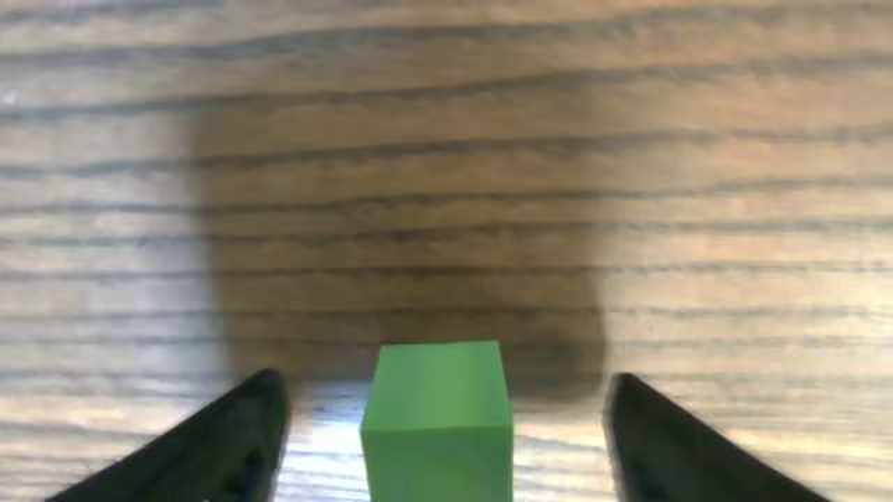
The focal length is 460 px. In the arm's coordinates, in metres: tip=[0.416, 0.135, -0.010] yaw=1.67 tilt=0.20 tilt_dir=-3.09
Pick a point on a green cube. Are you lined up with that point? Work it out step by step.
Green cube: pixel (438, 430)
Where the gripper would land: (445, 396)
Offset right in the picture ≈ -0.001 m
Offset up in the picture ≈ 0.009 m (measured in the arm's xy plane; from this camera angle, the point appears below the landing spot)
Picture right, in the arm's axes = (cos(yaw), sin(yaw)) = (cos(1.67), sin(1.67)) = (-0.099, 0.995)
Picture up, in the arm's axes = (-sin(yaw), cos(yaw)) = (-0.995, -0.099)
Move = offset right × picture right + offset up × picture up = -0.001 × (-0.099, 0.995) + 0.009 × (-0.995, -0.099) = (-0.009, -0.002) m
Target = tip + move = (0.416, 0.135) + (-0.009, -0.002) = (0.407, 0.133) m
Length of the move = √((-0.009)² + (-0.002)²) = 0.009 m
Lined up (within 0.02 m)? 0.009 < 0.02, so yes
